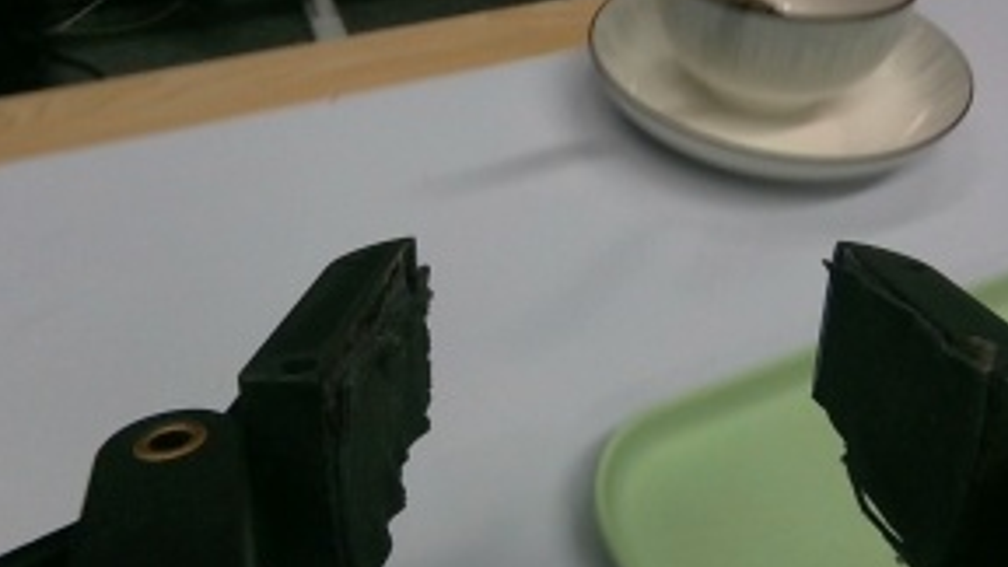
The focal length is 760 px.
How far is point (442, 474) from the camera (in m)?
0.234
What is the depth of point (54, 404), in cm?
24.7
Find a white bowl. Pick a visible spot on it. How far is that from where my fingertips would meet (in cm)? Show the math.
Where the fingertips would meet: pixel (620, 287), depth: about 11.2 cm
White bowl: pixel (782, 40), depth: about 30.6 cm
Ahead = object depth - fingertip depth = 30.6 - 11.2 = 19.4 cm
Right of the fingertips: about 8.2 cm
Down from the fingertips: about -9.6 cm
Total distance = sqrt(ahead^2 + right^2 + down^2) = sqrt(19.4^2 + 8.2^2 + (-9.6)^2) = 23.1 cm
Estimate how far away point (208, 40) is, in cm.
168.7
